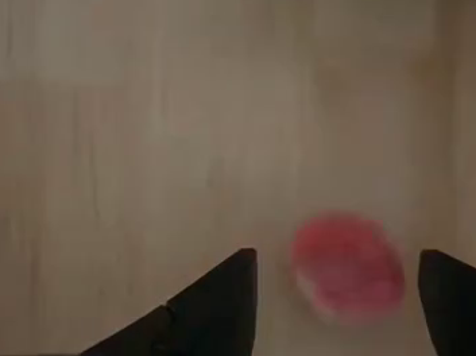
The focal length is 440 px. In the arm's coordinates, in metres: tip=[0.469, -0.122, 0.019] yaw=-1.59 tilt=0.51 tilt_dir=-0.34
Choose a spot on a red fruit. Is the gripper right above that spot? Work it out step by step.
Red fruit: pixel (345, 262)
Going straight down, the gripper lands at: (321, 270)
Gap right in the image ≈ 0.008 m
Gap up in the image ≈ 0.002 m
Image right, in the arm's axes = (cos(yaw), sin(yaw)) = (cos(-1.59), sin(-1.59)) = (-0.019, -1.000)
Image up, in the arm's axes = (-sin(yaw), cos(yaw)) = (1.000, -0.019)
Move = gap right × image right + gap up × image up = 0.008 × (-0.019, -1.000) + 0.002 × (1.000, -0.019) = (0.002, -0.008) m
Target = tip + move = (0.469, -0.122) + (0.002, -0.008) = (0.471, -0.130) m
Distance to move = √(0.002² + (-0.008)²) = 0.008 m
Lined up (within 0.02 m)? 0.008 < 0.02, so yes
